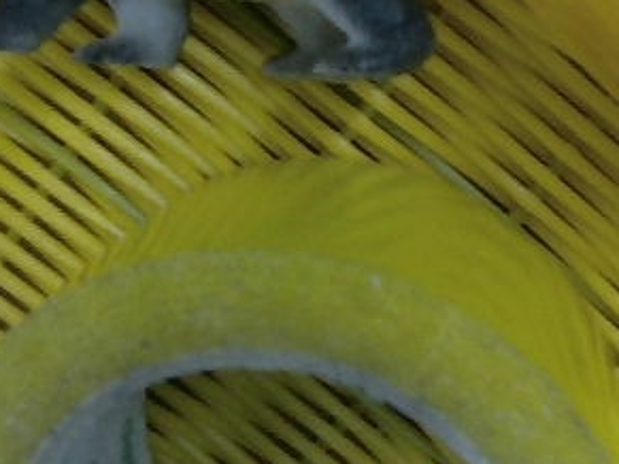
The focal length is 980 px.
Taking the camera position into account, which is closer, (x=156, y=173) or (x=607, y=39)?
(x=607, y=39)

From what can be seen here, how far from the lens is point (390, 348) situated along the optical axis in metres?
0.134

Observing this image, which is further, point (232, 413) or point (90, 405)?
point (232, 413)

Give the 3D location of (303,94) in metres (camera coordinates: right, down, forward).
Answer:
(-0.001, -0.025, 0.176)

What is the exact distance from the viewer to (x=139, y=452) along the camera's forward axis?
20.2 cm

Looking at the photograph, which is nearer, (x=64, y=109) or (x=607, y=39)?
(x=607, y=39)

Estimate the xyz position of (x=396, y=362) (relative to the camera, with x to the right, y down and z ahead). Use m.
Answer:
(0.012, 0.018, 0.135)

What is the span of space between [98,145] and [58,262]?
0.087ft

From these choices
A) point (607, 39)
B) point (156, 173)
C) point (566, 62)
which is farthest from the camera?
point (156, 173)

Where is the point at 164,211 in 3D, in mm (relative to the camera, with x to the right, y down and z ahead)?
(-25, -4, 179)

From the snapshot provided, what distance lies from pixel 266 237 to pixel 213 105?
0.048 metres

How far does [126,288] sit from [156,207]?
4.9 centimetres

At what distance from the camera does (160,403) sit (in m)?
0.205

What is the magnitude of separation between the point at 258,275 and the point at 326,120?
0.050m

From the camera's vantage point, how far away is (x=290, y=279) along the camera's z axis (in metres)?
0.135

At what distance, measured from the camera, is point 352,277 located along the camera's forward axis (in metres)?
0.133

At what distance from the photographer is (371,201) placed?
0.157 m

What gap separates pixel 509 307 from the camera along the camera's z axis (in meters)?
0.143

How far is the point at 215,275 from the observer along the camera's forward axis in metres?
0.137

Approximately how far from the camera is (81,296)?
0.143 m

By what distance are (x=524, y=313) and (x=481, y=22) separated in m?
0.051

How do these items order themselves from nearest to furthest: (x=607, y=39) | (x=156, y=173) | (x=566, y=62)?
(x=607, y=39) → (x=566, y=62) → (x=156, y=173)

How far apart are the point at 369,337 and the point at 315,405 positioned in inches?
2.74
